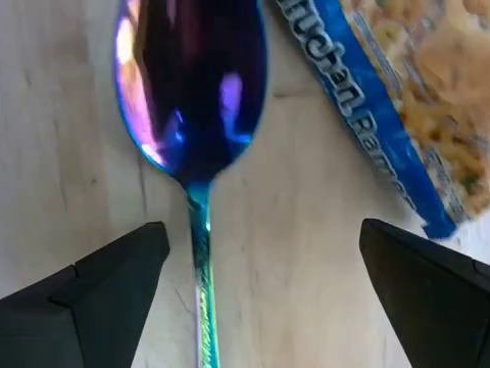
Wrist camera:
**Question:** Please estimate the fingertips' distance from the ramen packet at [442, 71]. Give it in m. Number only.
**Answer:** 0.071

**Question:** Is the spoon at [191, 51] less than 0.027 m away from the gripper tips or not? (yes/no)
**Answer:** no

